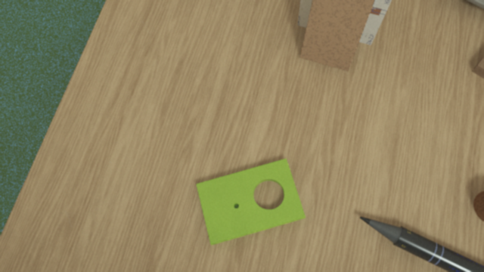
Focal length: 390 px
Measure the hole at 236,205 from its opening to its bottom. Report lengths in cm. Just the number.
0.5

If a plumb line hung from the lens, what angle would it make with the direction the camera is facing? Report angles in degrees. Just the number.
20

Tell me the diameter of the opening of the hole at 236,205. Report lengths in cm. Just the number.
0.5

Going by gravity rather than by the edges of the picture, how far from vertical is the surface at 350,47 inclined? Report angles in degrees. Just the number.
16

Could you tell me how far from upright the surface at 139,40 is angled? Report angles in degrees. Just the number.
90

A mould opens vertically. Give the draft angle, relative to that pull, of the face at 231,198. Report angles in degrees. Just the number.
90

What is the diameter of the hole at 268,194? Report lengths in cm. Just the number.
2.9

